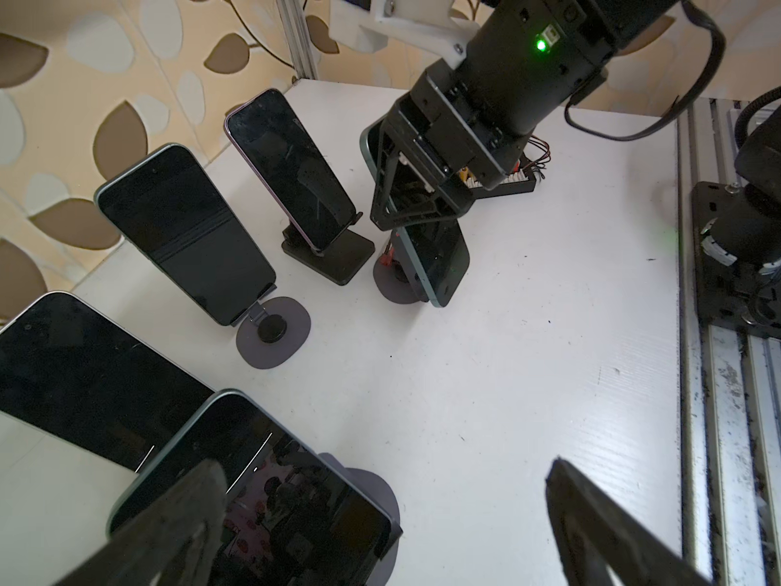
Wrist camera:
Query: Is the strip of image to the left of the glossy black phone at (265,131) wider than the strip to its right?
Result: no
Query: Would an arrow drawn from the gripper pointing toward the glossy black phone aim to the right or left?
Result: left
